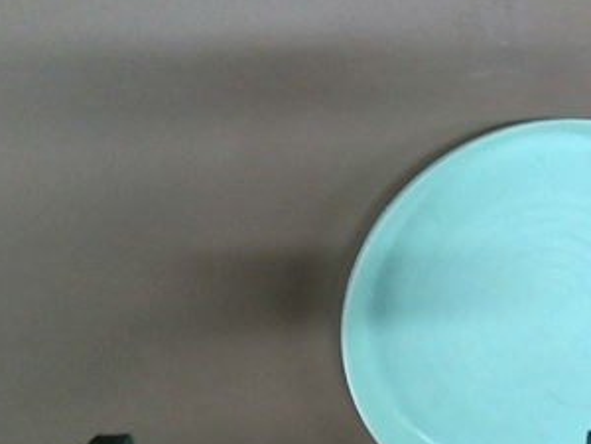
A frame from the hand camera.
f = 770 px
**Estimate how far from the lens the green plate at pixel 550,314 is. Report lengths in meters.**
Roughly 0.340 meters.

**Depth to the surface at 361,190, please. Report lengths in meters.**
Looks like 0.323 meters.

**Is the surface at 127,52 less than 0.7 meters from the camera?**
Yes

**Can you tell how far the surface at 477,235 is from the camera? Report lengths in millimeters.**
The camera is 329 millimeters from the surface at 477,235.

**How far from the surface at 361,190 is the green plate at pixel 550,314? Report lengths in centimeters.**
Roughly 10.6 centimeters.

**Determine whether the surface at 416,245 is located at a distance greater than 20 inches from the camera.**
No

